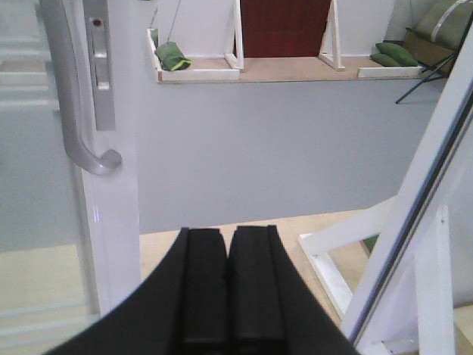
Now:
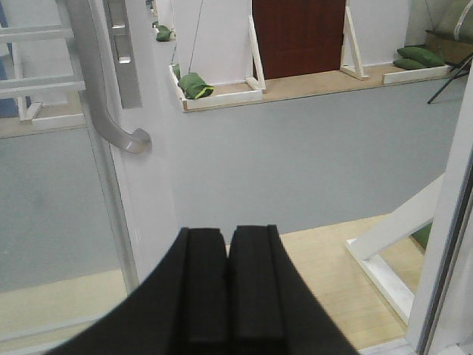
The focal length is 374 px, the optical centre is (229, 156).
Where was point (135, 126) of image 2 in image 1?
[108, 147]
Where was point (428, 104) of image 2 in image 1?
[396, 103]
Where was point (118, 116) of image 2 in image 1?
[91, 141]
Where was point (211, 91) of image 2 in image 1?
[188, 64]
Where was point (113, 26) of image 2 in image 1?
[95, 54]
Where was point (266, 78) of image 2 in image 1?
[245, 56]
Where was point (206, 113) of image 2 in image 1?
[181, 87]
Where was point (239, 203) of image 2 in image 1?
[204, 187]
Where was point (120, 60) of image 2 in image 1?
[99, 86]
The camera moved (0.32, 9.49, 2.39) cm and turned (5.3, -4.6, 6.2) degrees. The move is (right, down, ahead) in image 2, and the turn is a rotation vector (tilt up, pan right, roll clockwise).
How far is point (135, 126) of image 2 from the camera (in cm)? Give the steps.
Same point in image 1: (108, 147)
Lens distortion: small
Without the rotation = (108, 147) rotated by (-5.3, 4.6, -6.2) degrees = (142, 193)
Shift in y = 193 - 126 = 67 px
Pixels from centre = 193 - 156 = 37 px
Depth = (focal length * move down - pixels from centre * move ahead) / shift = (374 * 9.49 - 37 * 2.39) / 67 = (3549.26 - 88.43) / 67 = 3460.83 / 67 = 51.7 cm
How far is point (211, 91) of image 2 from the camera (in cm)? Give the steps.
Same point in image 1: (188, 64)
Lens distortion: small
Without the rotation = (188, 64) rotated by (-5.3, 4.6, -6.2) degrees = (211, 104)
Shift in y = 104 - 91 = 13 px
Pixels from centre = 104 - 156 = -52 px
Depth = (focal length * move down - pixels from centre * move ahead) / shift = (374 * 9.49 - (-52) * 2.39) / 13 = (3549.26 - (-124.28)) / 13 = 3673.54 / 13 = 282.6 cm
